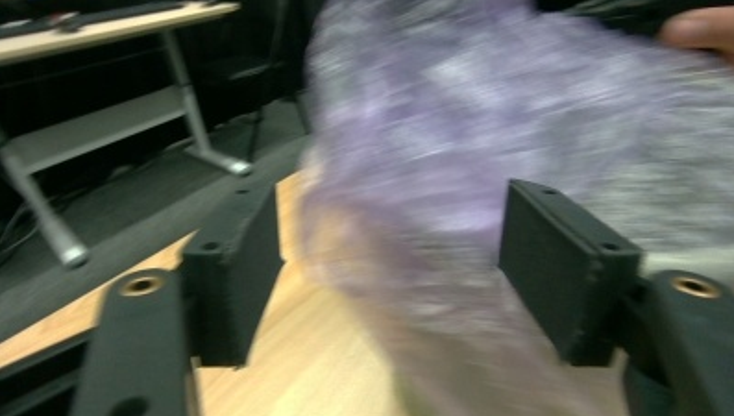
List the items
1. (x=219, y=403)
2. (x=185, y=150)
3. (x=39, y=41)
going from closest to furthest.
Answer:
(x=219, y=403) → (x=39, y=41) → (x=185, y=150)

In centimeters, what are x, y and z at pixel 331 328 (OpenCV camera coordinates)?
(-3.0, 10.3, 34.5)

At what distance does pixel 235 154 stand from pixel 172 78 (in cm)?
46.2

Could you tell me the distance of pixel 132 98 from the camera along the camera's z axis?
1.830 metres

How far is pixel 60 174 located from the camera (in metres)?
1.757

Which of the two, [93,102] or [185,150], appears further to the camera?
[185,150]

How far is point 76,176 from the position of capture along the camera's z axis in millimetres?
1815

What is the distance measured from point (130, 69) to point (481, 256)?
6.852 ft

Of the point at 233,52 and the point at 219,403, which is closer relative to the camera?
the point at 219,403

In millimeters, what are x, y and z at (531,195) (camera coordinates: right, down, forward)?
(38, -3, 92)

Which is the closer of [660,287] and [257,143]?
[660,287]

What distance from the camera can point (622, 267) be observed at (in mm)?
70

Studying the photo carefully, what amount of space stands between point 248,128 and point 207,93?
29.8 centimetres

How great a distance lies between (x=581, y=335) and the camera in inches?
3.01

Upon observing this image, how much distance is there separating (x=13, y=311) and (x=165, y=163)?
0.974 meters

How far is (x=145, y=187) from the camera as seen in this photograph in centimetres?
186.6

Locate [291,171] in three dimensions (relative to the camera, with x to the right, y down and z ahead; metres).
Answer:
(-0.359, -0.175, 1.891)

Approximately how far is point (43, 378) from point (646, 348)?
97mm

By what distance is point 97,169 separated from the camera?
74.03 inches

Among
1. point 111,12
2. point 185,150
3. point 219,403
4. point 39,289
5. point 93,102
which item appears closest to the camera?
point 219,403

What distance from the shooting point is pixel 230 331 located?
0.077 m

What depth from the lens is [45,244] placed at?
1.540m

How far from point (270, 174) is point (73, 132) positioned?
2.675 ft
